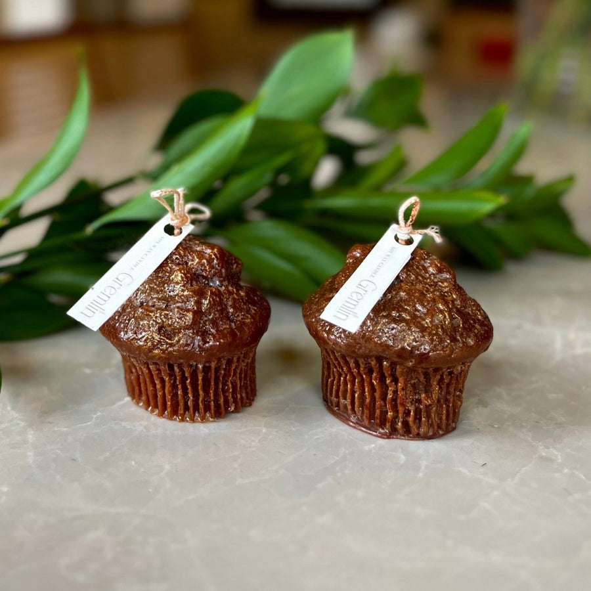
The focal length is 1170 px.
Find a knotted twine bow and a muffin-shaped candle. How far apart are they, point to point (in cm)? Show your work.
Knotted twine bow: at (180, 208), depth ≈ 48.4 cm
Muffin-shaped candle: at (401, 350), depth ≈ 45.0 cm
Offset in the image plane ≈ 10.5 cm
Depth offset = 48.4 - 45.0 = 3.4 cm
Straight-line distance = sqrt(offset in the image plane^2 + depth offset^2) = sqrt(10.5^2 + 3.4^2) = 11.0 cm
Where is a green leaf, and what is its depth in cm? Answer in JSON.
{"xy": [391, 203], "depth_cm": 55.7}
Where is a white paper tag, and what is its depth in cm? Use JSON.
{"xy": [127, 276], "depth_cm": 47.2}
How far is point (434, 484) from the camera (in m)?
0.44
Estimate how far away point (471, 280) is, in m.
0.64
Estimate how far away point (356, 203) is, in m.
0.57
